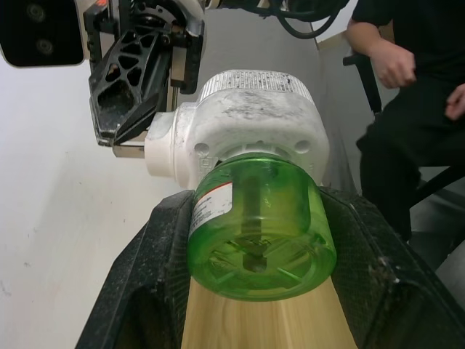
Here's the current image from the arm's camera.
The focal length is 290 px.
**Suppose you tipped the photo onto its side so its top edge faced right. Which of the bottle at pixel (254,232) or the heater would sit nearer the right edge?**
The heater.

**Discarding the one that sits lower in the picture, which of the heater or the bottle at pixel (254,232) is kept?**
The heater.

